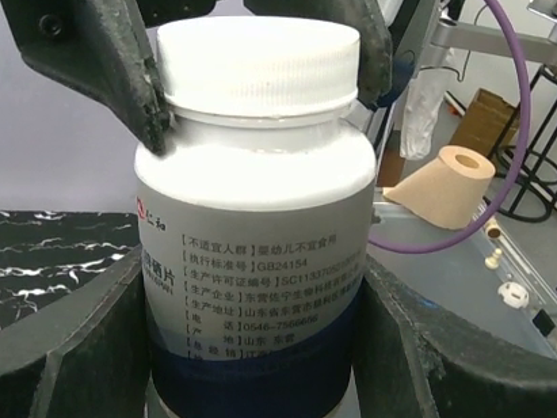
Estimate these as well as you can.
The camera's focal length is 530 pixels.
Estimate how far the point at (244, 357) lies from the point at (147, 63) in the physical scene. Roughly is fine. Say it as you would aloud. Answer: Two inches
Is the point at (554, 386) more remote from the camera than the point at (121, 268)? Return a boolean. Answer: False
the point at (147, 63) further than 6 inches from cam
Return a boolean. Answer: False
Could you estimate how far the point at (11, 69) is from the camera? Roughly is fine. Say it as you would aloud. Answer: Twenty-five inches
